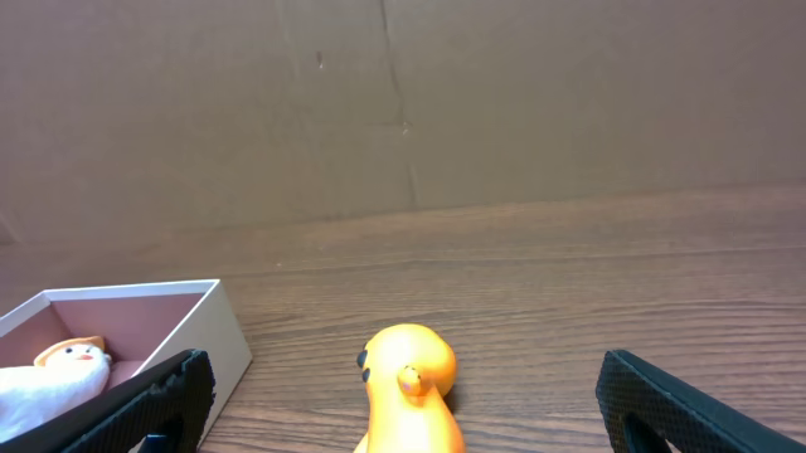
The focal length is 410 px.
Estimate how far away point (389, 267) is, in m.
0.502
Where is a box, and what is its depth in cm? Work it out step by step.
Position in the image: (155, 320)
Edge pixels: (32, 297), (245, 369)
Size in the image = √((245 − 32)² + (369 − 297)²) = 225 px
Actual size ≈ 21.2 cm
Distance = focal length × actual size / size in the image = 410 × 21.2 / 225 = 38.6 cm
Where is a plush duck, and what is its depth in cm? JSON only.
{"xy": [45, 388], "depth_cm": 31.8}
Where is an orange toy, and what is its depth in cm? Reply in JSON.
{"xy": [407, 359], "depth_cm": 27.7}
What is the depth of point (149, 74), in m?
0.603
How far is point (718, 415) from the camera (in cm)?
6.2
